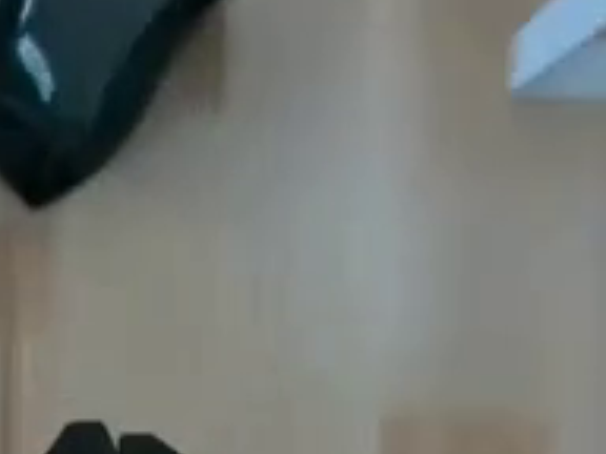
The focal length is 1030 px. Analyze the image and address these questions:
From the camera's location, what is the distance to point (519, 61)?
0.951 feet

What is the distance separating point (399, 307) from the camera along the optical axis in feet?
0.951

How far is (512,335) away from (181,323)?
87 millimetres

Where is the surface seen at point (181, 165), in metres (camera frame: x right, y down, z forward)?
(-0.034, -0.017, 0.286)

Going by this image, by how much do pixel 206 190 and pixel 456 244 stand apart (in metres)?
0.068

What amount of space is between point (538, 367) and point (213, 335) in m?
0.085

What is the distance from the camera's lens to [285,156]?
28.9cm

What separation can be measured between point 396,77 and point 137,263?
0.086 meters

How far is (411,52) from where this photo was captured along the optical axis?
0.968 ft

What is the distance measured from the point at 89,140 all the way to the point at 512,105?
11.4 centimetres

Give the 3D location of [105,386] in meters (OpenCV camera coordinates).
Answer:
(-0.054, 0.044, 0.279)

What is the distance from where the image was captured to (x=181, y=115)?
287 millimetres

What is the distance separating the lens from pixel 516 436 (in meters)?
0.290

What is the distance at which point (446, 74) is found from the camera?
0.296 meters

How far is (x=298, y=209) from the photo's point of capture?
289 millimetres

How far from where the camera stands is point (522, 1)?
299mm

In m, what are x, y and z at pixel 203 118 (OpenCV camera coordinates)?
(-0.028, -0.030, 0.288)

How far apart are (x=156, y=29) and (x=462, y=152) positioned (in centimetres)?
8.8
